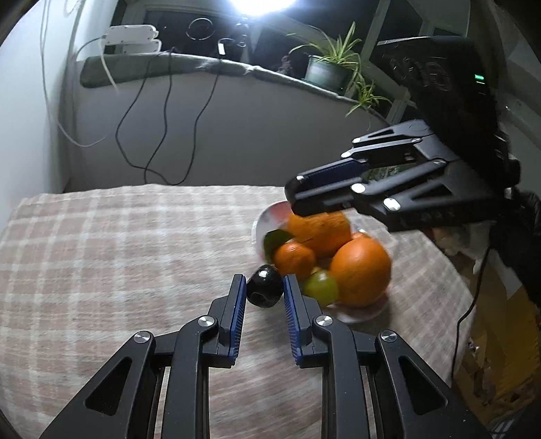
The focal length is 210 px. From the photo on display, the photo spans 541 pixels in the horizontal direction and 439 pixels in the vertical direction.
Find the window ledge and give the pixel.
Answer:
(186,66)

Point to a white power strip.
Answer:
(130, 38)

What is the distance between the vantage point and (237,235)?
253 mm

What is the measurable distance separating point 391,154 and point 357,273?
0.104m

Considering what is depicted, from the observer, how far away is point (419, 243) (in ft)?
1.301

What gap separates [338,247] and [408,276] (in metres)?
0.184

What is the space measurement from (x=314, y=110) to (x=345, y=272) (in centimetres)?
58.6

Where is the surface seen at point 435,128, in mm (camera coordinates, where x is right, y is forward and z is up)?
(118, 107, 66)

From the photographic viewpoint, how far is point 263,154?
645mm

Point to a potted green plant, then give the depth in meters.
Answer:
(326, 69), 0.576 meters

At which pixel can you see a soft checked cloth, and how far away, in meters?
(113,245), 0.180 meters

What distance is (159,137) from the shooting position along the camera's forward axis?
0.452 metres

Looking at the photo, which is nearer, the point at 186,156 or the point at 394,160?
the point at 394,160

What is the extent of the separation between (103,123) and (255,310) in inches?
20.74

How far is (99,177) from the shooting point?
1.418ft

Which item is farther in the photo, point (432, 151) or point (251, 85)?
point (251, 85)

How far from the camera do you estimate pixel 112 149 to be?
0.407 metres

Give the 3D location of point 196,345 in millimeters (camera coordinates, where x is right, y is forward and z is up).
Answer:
(-26, 63, -45)

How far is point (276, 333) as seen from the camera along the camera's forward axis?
172mm

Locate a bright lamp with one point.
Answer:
(258, 0)

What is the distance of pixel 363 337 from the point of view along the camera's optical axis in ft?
0.234

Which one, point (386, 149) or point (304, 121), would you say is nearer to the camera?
point (386, 149)
